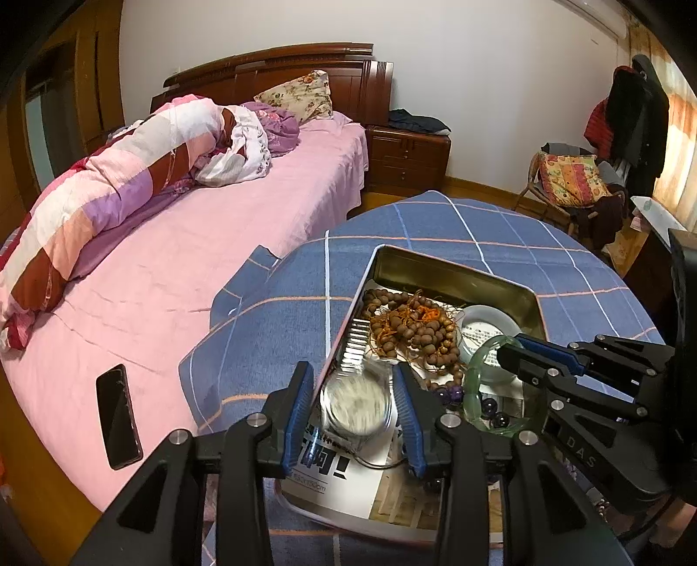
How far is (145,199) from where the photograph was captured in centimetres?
56.7

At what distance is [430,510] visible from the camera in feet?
0.381

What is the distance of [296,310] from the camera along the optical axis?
21.6 centimetres

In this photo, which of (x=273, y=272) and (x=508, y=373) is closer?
(x=508, y=373)

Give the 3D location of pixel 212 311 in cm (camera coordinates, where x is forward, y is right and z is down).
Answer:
(38.4, -21.8, 1.7)

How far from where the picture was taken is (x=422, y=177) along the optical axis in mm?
1568

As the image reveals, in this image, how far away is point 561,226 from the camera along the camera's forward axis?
110.3 centimetres

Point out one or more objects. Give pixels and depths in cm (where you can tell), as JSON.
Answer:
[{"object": "green jade bangle", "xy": [477, 382]}, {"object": "pink bed", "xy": [183, 244], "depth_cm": 52.5}, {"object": "open metal tin", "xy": [453, 273], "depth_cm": 21.6}, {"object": "black phone", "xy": [118, 422]}, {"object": "silver wristwatch", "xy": [354, 403], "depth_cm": 11.2}, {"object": "pale white bangle", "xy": [488, 338]}]

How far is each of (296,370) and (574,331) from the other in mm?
298

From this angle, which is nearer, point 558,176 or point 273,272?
point 273,272

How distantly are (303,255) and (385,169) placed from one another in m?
1.552

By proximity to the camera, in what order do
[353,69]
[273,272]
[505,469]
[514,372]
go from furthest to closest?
1. [353,69]
2. [273,272]
3. [514,372]
4. [505,469]

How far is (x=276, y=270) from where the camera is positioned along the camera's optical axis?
0.866 feet

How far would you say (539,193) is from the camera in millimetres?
1068

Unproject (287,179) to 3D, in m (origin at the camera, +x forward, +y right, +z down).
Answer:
(0.787, -0.203, -0.391)

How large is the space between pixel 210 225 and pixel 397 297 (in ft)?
1.823

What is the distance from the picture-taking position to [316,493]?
0.118 metres

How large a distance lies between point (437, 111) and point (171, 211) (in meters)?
1.856
